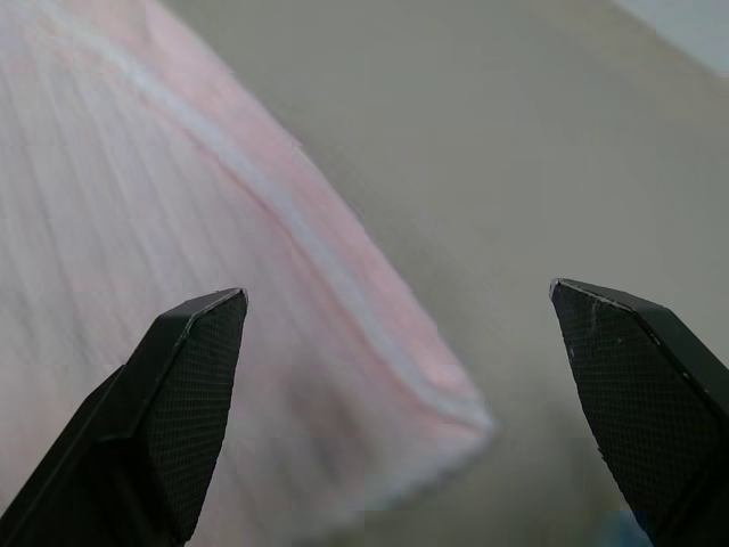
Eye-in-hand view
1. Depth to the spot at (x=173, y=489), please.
7 cm
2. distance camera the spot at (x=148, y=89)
20 cm
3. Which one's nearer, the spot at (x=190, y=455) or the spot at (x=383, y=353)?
the spot at (x=190, y=455)
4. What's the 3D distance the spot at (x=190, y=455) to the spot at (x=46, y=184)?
14 cm
